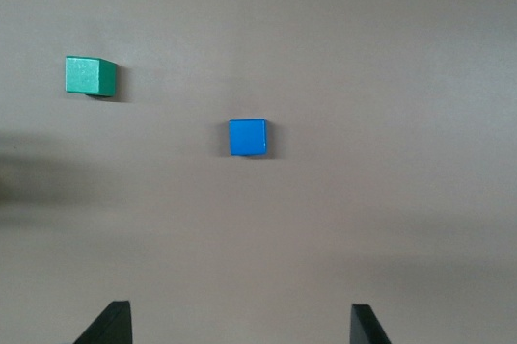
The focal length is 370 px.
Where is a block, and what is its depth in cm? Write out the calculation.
Pixel: (90, 76)
Opposite edges: (89, 94), (91, 57)
Apparent size = sqrt((91 - 89)^2 + (94 - 57)^2) = 37 px
Real size ≈ 5.0 cm
Distance from the camera = focal length * real size / apparent size = 370 * 5.0 / 37 = 50.0 cm
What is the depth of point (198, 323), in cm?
61.2
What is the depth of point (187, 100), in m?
0.56
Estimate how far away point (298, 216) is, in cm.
58.2
